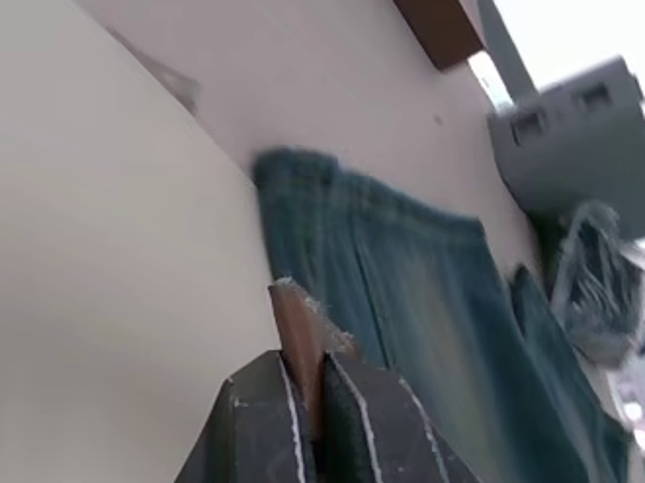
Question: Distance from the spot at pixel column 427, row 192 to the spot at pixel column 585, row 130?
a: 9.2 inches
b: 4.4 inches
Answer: a

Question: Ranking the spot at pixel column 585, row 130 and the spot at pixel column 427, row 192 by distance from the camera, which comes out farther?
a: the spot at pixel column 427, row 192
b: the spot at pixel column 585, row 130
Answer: b

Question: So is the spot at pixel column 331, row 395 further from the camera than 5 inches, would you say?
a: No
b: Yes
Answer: a

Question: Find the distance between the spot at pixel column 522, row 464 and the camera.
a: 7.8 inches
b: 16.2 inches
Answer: b

